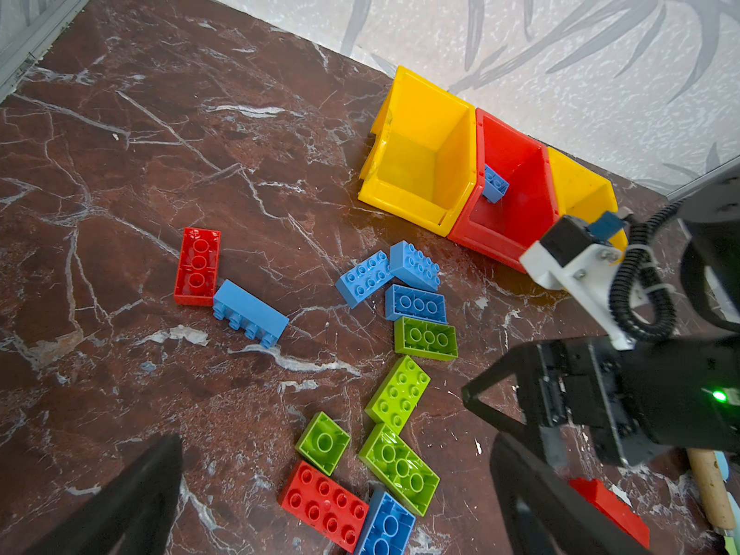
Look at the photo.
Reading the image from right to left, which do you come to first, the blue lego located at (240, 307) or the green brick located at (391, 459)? The green brick.
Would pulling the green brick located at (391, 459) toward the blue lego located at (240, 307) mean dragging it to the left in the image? Yes.
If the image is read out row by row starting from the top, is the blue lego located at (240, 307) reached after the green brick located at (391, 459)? No.
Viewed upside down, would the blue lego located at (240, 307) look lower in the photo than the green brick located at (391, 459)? Yes.
